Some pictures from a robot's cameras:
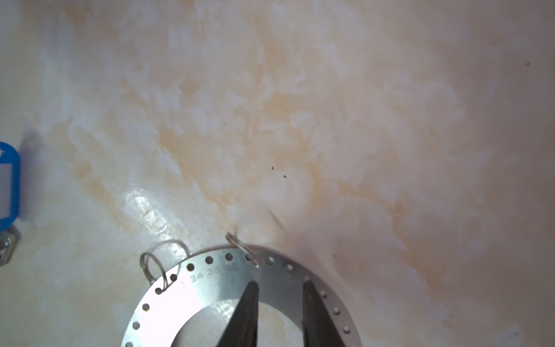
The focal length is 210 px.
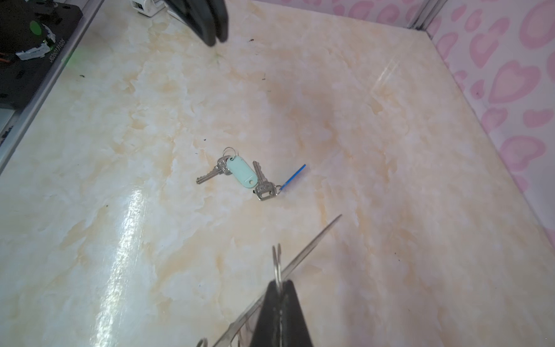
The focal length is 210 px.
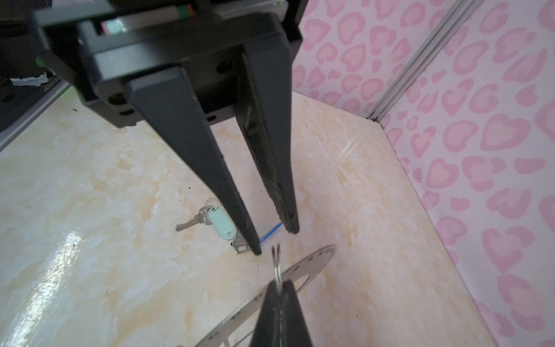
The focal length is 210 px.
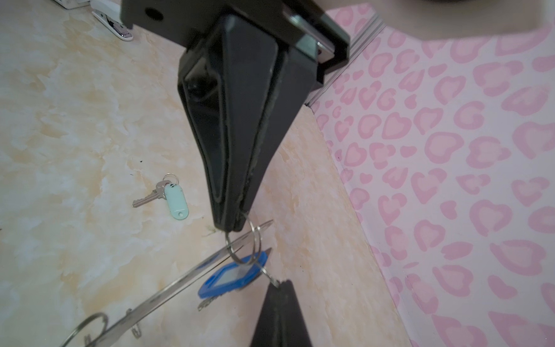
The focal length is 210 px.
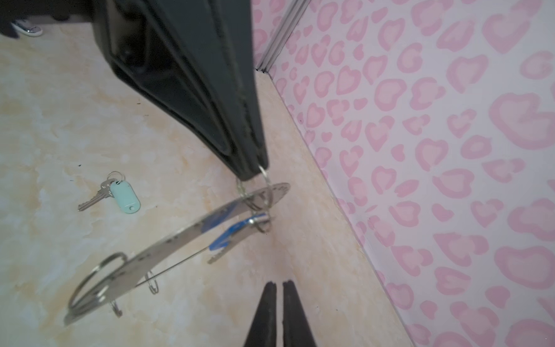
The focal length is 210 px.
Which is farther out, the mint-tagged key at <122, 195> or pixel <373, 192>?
Pixel <373, 192>
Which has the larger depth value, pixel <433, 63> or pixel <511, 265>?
Pixel <433, 63>
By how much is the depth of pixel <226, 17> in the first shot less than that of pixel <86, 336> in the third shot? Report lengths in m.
0.070 meters
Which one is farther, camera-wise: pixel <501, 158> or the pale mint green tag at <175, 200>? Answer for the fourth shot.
Pixel <501, 158>
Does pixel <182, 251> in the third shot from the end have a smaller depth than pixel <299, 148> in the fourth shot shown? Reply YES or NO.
YES
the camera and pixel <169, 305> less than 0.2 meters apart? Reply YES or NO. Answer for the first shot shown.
YES
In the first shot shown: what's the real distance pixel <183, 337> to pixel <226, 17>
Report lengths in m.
0.173 meters
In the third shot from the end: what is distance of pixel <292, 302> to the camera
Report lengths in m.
0.079 meters
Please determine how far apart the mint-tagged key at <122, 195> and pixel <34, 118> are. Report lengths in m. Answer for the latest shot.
0.144 meters
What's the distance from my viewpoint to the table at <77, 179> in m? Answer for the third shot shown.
0.252 meters
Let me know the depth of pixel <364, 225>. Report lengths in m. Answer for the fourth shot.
0.589 meters
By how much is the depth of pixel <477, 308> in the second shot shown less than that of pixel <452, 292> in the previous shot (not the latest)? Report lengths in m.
0.180 meters
